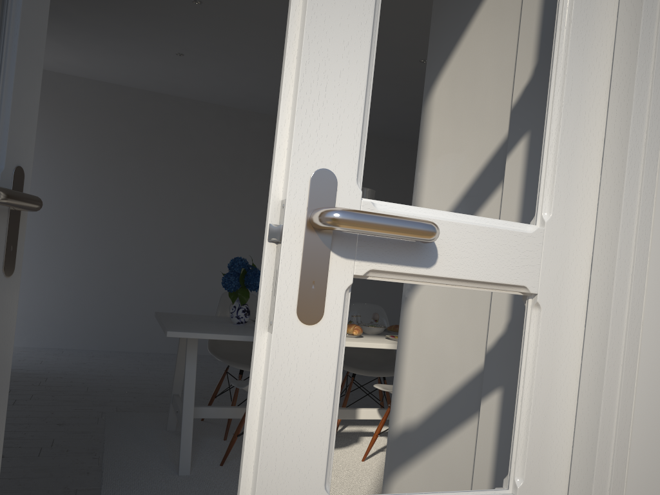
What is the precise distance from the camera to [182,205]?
18.9ft

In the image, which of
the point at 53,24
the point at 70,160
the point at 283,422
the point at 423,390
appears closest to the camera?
the point at 283,422

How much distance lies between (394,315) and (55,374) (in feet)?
12.0

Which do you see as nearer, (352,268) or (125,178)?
(352,268)

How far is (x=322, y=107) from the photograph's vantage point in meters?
0.79

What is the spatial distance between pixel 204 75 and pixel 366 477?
3679mm

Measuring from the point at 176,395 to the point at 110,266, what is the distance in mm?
2835

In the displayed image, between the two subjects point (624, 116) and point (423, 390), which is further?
point (423, 390)

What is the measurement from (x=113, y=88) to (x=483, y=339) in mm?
5140

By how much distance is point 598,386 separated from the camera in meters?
0.93

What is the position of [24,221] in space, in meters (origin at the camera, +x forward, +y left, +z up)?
(1.16, 0.62, 0.10)

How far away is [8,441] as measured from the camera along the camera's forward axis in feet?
9.21

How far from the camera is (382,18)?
138 inches

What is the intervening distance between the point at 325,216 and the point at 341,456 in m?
2.58

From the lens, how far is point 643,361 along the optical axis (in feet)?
3.10

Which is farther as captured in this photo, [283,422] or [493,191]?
[493,191]

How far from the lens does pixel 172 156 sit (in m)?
5.71

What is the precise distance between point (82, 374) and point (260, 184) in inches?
103

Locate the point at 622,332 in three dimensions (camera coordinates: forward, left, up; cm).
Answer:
(93, -48, -10)

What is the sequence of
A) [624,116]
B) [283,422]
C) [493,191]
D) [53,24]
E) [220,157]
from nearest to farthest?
[283,422] < [624,116] < [493,191] < [53,24] < [220,157]

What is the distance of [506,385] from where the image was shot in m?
1.25

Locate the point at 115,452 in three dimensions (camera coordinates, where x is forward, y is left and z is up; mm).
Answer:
(2789, 1046, -890)

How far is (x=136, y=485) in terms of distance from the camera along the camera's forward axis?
2426 millimetres
